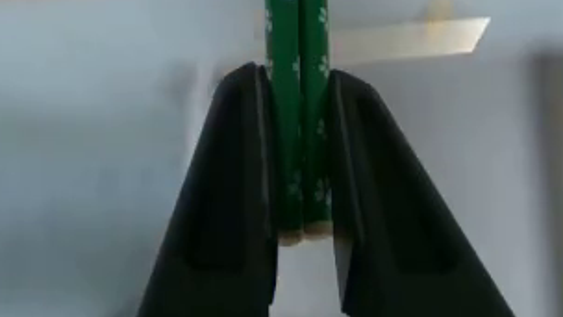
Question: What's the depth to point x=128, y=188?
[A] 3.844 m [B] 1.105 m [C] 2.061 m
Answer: B

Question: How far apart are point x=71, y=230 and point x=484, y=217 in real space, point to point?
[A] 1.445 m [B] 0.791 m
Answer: B

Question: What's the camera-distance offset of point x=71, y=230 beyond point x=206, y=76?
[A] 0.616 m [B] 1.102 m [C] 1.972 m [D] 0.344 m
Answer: A

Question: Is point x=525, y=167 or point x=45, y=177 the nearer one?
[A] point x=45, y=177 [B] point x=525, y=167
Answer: B

